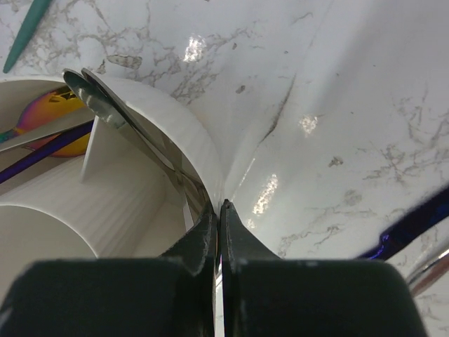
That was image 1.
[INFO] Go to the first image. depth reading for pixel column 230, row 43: 17.9 cm
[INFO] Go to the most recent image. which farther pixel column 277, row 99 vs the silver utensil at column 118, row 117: pixel column 277, row 99
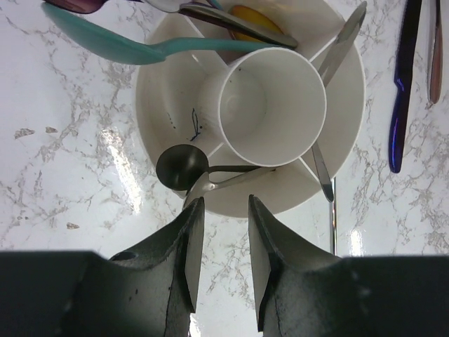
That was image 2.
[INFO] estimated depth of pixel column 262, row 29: 17.7 cm
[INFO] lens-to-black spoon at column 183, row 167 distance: 15.6 cm
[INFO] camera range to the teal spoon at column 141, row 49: 8.9 cm
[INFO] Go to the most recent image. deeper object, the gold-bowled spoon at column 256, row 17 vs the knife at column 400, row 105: the knife
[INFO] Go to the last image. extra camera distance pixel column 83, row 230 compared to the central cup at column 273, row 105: 3.8 cm
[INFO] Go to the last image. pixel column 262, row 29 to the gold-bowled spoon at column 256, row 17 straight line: 2.5 cm
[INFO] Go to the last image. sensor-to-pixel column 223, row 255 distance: 30.1 cm
